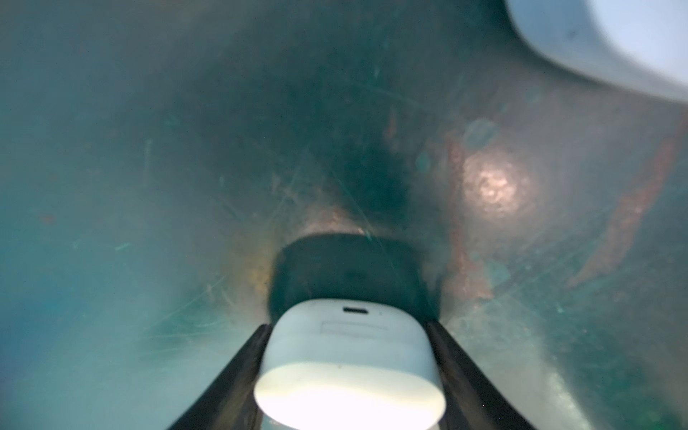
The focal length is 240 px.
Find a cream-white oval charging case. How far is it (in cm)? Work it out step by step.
Position in the image: (349, 372)
Opposite edges: (261, 364), (436, 364)
Apparent size = 436 - 261 = 175 px
Real size: about 5.1 cm
Distance from the camera = focal length * real size / apparent size = 240 * 5.1 / 175 = 7.0 cm
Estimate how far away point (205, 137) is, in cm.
6.5
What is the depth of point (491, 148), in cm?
6.2
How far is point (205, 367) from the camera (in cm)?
11.4
